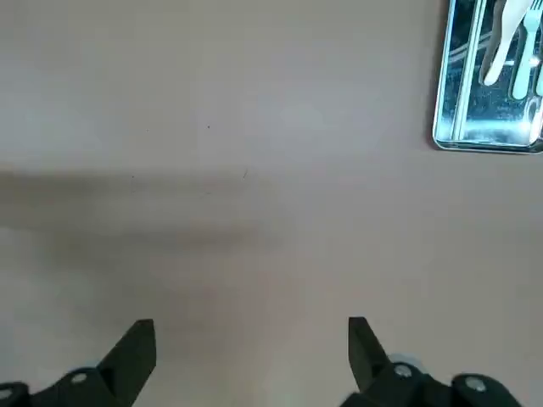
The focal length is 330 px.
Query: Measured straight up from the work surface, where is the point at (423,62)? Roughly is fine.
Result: about 0.00 m
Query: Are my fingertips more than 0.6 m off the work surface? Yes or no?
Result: no
